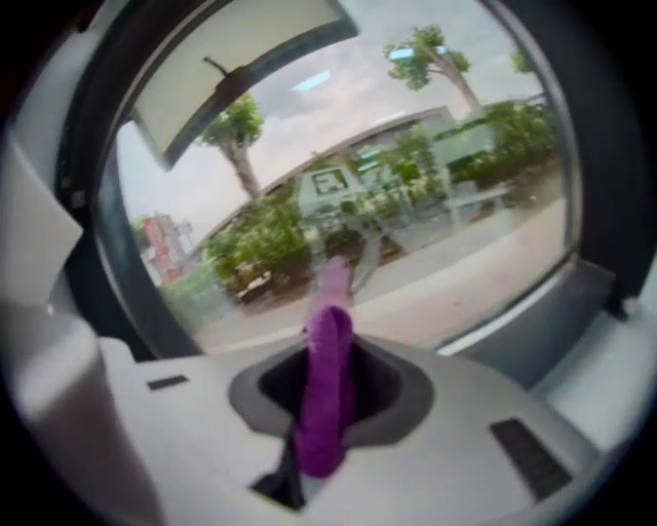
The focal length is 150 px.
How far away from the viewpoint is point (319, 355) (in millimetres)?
81

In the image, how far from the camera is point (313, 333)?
0.089 metres

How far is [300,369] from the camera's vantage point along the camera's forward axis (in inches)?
3.10

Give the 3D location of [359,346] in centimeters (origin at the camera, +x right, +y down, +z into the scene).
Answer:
(1.7, 5.2, 8.4)

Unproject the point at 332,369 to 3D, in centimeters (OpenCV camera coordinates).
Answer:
(0.1, 6.3, 7.8)

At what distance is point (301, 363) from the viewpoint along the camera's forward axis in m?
0.079

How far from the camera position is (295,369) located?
2.92 inches

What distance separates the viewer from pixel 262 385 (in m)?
0.052

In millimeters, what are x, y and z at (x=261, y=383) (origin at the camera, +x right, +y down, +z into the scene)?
(-29, 53, 52)

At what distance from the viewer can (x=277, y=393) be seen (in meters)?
0.062

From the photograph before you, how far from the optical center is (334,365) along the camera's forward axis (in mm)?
79

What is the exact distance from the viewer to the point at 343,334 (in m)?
0.093
